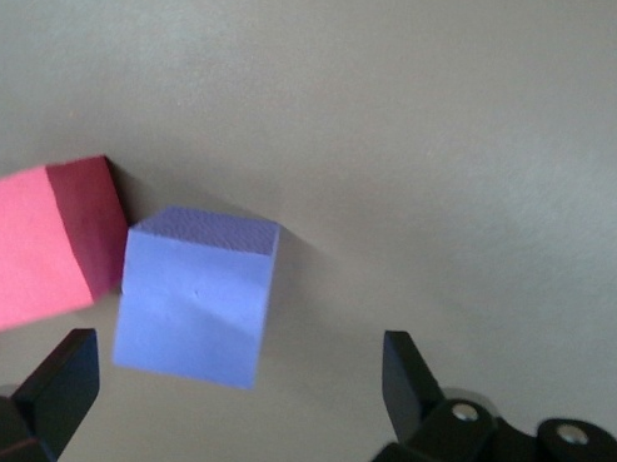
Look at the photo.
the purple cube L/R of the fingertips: left
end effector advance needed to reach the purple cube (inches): 1.4
